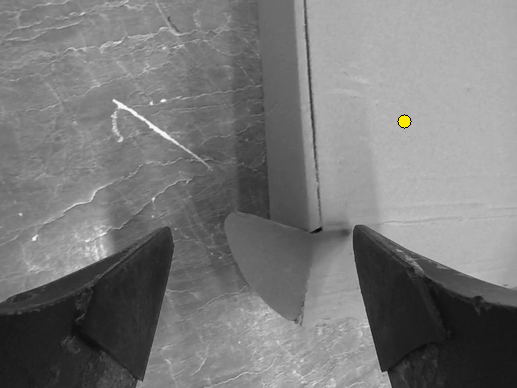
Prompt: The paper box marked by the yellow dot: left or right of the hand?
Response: Right

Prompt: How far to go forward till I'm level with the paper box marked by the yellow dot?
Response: 0.055 m

